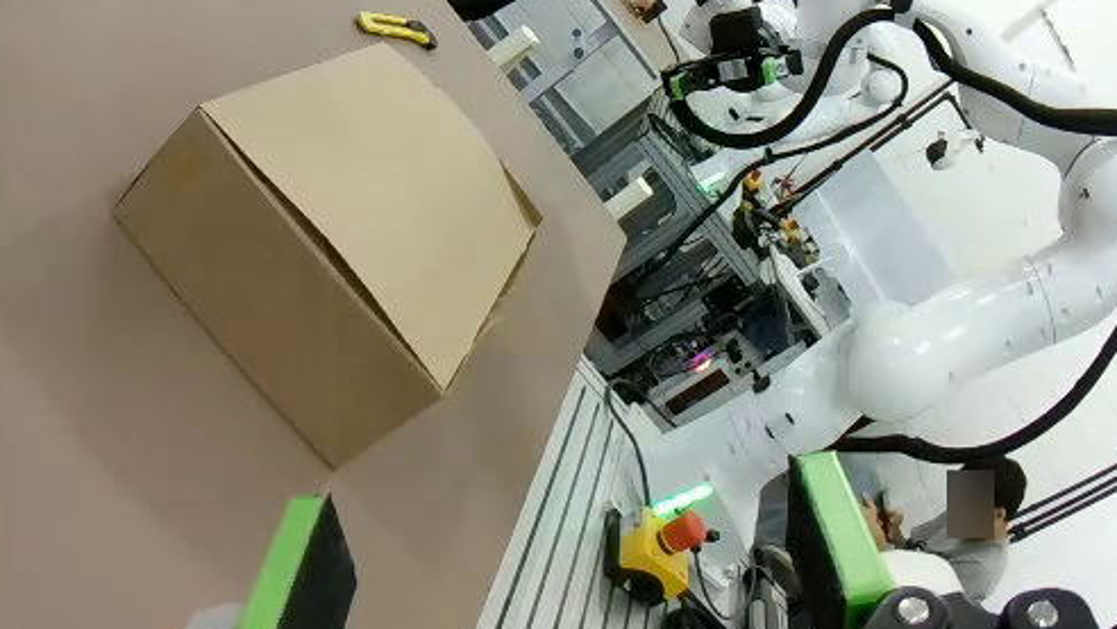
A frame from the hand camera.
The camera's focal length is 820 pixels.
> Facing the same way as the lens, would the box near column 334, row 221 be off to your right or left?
Left.
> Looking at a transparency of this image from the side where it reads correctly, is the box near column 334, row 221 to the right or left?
Left.
